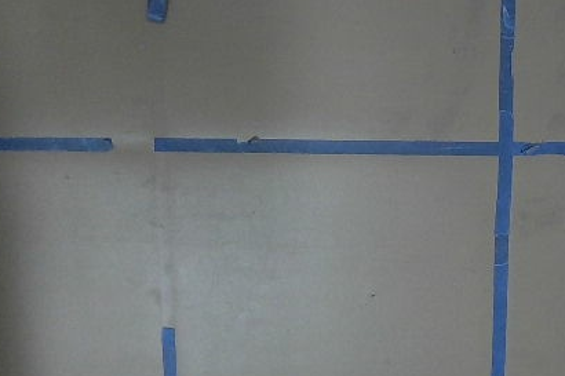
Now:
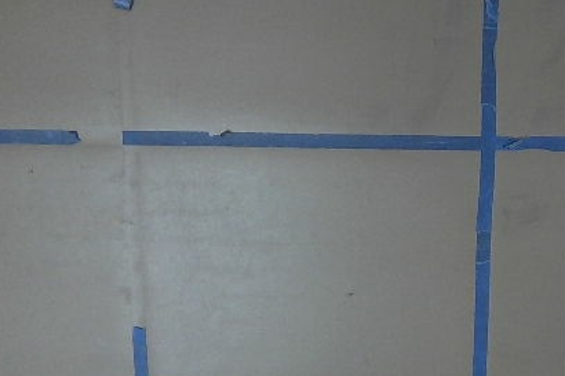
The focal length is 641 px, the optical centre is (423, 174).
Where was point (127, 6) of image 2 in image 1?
[160, 19]
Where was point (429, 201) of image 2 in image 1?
[448, 205]
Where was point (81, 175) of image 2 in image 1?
[115, 181]
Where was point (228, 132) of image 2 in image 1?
[255, 139]
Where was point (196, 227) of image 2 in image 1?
[224, 231]
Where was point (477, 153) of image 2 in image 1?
[495, 158]
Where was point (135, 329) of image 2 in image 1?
[164, 330]
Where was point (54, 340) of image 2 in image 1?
[86, 341]
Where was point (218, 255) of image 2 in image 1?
[245, 258]
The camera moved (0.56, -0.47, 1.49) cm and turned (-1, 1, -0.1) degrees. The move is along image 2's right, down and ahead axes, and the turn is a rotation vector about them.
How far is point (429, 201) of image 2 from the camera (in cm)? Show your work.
Same point in image 1: (448, 205)
Lens distortion: small
Corrected for the turn = (448, 205) rotated by (1, -1, 0.1) degrees = (437, 194)
Disparity in x = 437 − 429 = 8 px, too small to triangulate
Estimated depth ≈ 44.7 cm
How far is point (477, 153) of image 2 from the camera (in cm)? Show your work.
Same point in image 1: (495, 158)
Lens distortion: small
Corrected for the turn = (495, 158) rotated by (1, -1, 0.1) degrees = (484, 147)
Disparity in x = 484 − 477 = 7 px, too small to triangulate
Estimated depth ≈ 44.0 cm
